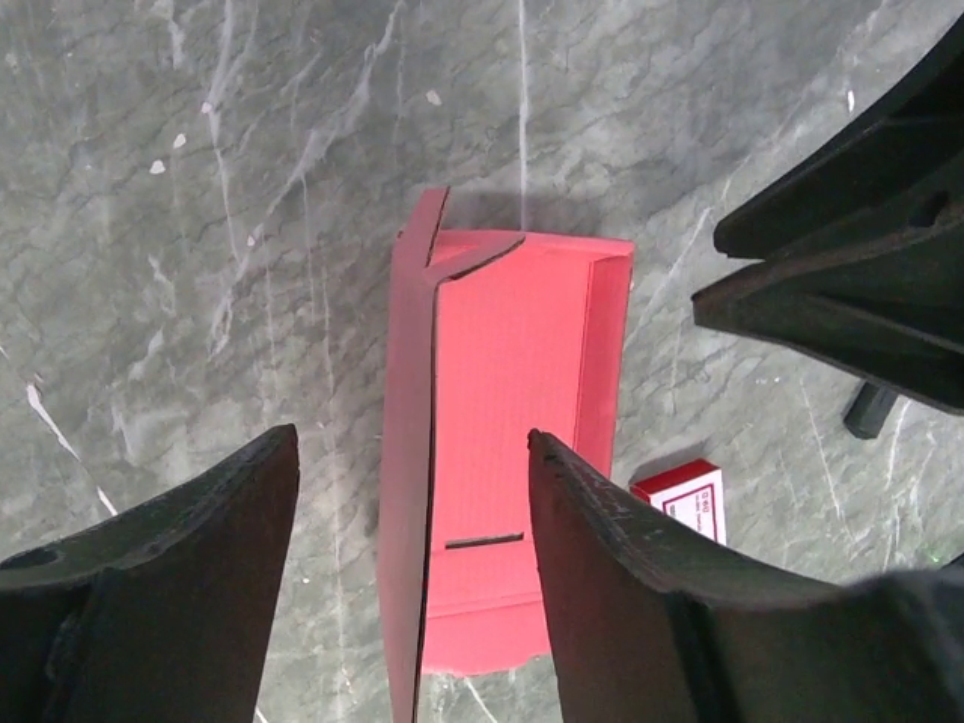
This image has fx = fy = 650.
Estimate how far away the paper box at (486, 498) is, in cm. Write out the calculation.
True size ≈ 18.5 cm
Edges: (468, 673), (515, 233)
Size in pixels = √((515 − 468)² + (673 − 233)²) = 443 px
Depth = focal length × true size ÷ size in pixels = 650 × 18.5 ÷ 443 = 27.1 cm
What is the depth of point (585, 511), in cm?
9.5
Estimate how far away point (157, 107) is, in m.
0.198
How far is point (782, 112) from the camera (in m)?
0.268
